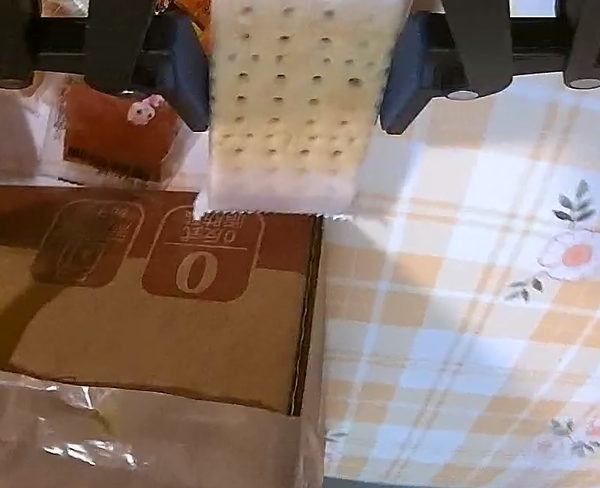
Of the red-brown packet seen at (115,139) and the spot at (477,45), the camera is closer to the spot at (477,45).
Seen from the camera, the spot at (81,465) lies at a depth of 132 millimeters.
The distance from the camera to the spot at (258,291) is 174 millimeters.
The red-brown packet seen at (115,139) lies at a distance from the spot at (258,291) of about 76 millimeters.
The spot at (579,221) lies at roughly 197 millimeters from the camera.
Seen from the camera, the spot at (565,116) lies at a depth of 168 millimeters.
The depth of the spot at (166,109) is 178 millimeters.
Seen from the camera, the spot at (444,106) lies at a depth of 173 millimeters.
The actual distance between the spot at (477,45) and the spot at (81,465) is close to 134 millimeters.
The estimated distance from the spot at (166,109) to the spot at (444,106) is 90 millimeters.
